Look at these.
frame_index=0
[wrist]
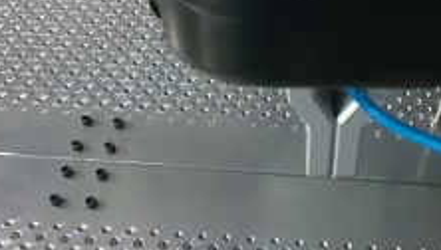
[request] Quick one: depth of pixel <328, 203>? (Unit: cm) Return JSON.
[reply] {"answer_cm": 51.3}
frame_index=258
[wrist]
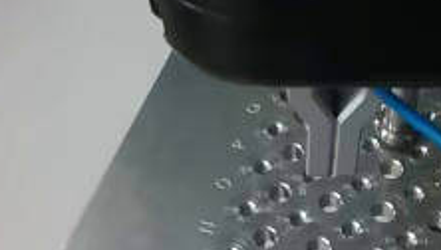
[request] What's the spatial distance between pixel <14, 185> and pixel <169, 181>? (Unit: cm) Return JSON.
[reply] {"answer_cm": 6.6}
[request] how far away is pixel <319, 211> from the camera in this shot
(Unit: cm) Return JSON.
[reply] {"answer_cm": 22.5}
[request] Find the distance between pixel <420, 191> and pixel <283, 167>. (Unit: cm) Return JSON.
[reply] {"answer_cm": 5.4}
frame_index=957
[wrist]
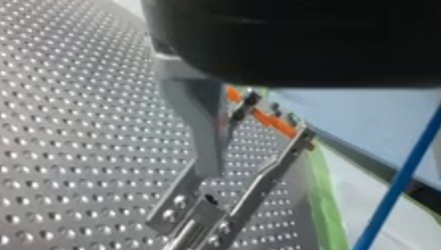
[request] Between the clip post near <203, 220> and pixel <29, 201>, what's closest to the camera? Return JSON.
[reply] {"answer": "clip post near <203, 220>"}
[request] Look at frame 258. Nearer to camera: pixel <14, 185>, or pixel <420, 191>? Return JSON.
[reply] {"answer": "pixel <420, 191>"}
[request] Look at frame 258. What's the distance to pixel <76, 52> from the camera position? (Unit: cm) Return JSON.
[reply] {"answer_cm": 30.7}
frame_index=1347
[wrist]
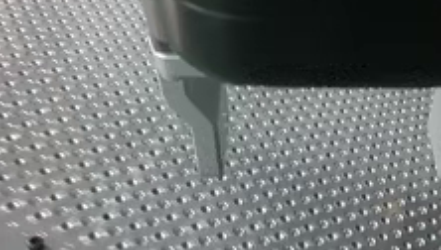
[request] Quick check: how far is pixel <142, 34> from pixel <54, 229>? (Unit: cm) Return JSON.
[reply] {"answer_cm": 28.2}
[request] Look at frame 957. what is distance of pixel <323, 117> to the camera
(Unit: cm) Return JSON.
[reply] {"answer_cm": 94.9}
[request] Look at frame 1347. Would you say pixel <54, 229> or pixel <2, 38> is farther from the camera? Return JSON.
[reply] {"answer": "pixel <2, 38>"}
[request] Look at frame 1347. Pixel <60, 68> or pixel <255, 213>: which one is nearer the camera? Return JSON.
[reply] {"answer": "pixel <255, 213>"}
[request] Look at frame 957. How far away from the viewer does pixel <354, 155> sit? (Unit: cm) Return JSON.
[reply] {"answer_cm": 92.3}
